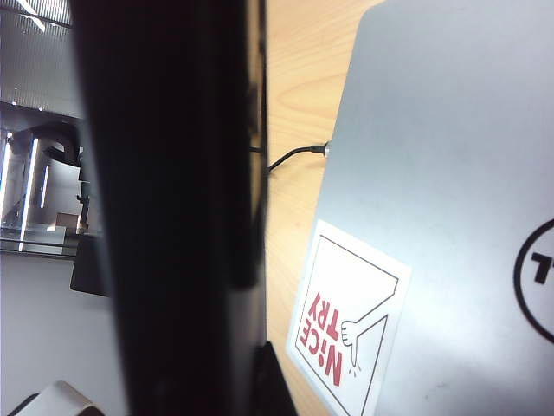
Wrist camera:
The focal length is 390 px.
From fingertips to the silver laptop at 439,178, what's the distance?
11.4 cm
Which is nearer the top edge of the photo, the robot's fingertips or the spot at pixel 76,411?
The robot's fingertips
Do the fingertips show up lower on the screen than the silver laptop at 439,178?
Yes
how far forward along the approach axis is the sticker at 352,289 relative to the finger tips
9.5 cm
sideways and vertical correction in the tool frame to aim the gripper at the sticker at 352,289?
Right 4.5 cm, down 6.6 cm
